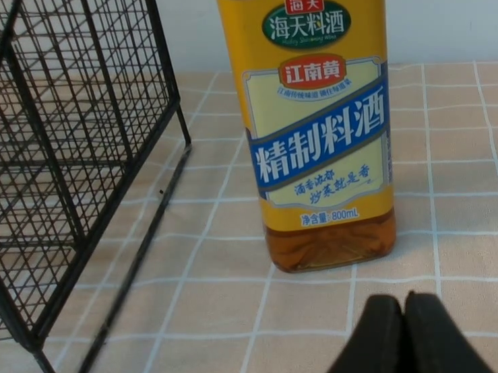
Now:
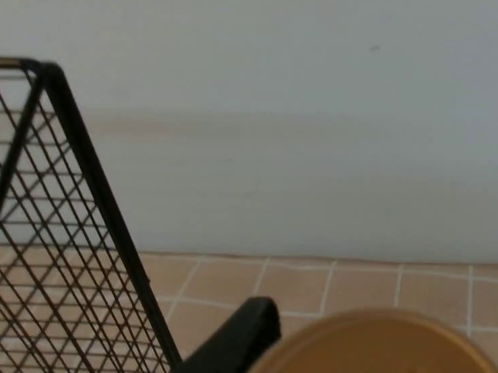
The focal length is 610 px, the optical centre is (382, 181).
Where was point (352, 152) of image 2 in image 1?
out of view
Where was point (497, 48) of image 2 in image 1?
out of view
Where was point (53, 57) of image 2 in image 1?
out of view
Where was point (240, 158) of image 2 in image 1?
out of view
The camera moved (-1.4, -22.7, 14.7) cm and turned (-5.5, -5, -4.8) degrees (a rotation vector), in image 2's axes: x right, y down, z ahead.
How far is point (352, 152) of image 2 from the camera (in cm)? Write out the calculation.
In image 1: out of view, so can't triangulate
Depth ≈ 38.2 cm
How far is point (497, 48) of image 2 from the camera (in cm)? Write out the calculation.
In image 1: out of view, so can't triangulate
Depth ≈ 32.4 cm
